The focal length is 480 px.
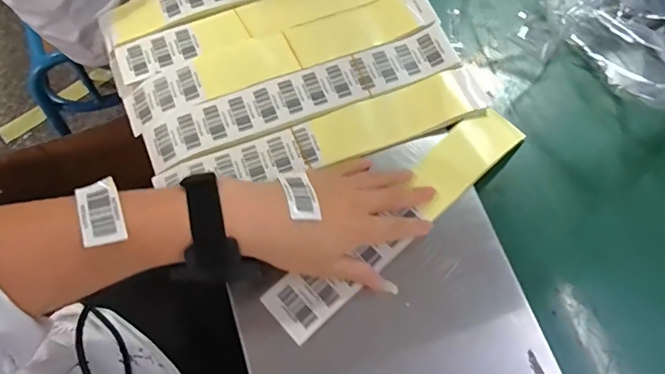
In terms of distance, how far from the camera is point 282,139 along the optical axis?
1.480 feet

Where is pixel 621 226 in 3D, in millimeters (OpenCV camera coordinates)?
(284, 39, 467)

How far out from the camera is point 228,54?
47.6 cm

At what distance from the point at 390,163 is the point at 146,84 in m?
0.255

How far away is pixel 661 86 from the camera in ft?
1.637

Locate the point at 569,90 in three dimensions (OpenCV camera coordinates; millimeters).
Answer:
(258, -105, 518)

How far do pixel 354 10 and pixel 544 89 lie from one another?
224 millimetres

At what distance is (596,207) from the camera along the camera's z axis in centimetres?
47.6

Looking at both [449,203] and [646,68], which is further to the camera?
[646,68]

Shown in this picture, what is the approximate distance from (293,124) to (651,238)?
363 mm

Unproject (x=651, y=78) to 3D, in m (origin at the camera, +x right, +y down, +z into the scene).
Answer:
(0.337, -0.115, 0.502)

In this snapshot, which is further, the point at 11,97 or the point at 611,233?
the point at 11,97

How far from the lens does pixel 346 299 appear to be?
40.2 cm

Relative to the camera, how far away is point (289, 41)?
484 mm

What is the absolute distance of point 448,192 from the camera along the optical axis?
440 millimetres

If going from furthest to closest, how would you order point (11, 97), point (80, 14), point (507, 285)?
1. point (11, 97)
2. point (80, 14)
3. point (507, 285)

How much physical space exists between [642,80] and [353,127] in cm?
31.8

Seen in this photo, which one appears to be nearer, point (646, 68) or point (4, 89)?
point (646, 68)

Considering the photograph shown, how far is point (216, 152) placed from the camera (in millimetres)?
444

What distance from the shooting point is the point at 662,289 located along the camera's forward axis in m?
0.443

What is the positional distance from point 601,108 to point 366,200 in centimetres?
29.8

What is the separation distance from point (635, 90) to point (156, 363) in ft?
1.833

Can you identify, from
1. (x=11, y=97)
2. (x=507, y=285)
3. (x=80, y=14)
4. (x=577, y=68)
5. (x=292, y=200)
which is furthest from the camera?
(x=11, y=97)
